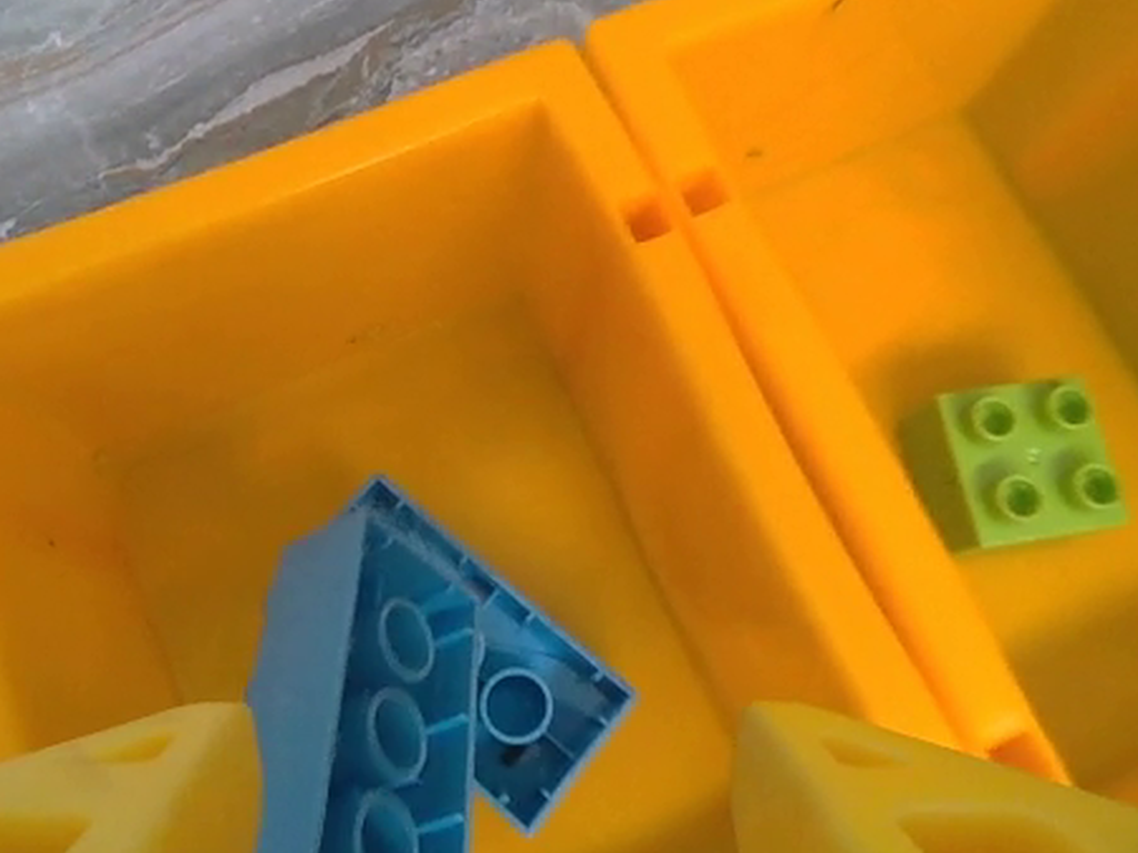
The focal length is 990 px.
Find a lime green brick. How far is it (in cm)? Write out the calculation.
Pixel: (1010, 465)
Edges: (998, 388), (1024, 542)
Span in the image = √((1024 − 998)² + (542 − 388)²) = 156 px
Real span ≈ 3.1 cm
Depth = focal length × real span / span in the image = 990 × 3.1 / 156 = 19.7 cm
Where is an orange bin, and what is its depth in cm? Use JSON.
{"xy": [960, 142], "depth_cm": 23.6}
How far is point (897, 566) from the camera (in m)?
0.133
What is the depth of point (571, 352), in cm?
19.8
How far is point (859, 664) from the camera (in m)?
0.130
